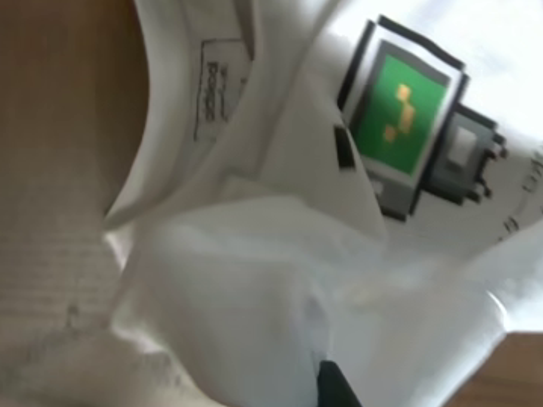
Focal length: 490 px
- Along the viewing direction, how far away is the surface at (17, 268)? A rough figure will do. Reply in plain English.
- The distance between the lens and the surface at (17, 268) is 276 millimeters.
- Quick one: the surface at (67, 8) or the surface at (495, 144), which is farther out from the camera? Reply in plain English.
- Comparing how far the surface at (495, 144) and the surface at (67, 8) are from the camera, the farther is the surface at (495, 144).
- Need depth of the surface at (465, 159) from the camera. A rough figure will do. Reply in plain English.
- Seen from the camera, the surface at (465, 159) lies at a depth of 325 millimeters.
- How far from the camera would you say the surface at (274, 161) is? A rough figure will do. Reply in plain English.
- From the lens, the surface at (274, 161) is about 293 millimeters away.
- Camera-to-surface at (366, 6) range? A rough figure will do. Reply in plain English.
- The camera depth at the surface at (366, 6) is 288 millimeters.
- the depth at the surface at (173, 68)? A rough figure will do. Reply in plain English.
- The range from the camera to the surface at (173, 68) is 272 millimeters.
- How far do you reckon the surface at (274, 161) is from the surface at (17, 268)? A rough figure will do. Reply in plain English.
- The real-world distance between the surface at (274, 161) and the surface at (17, 268) is approximately 156 millimeters.
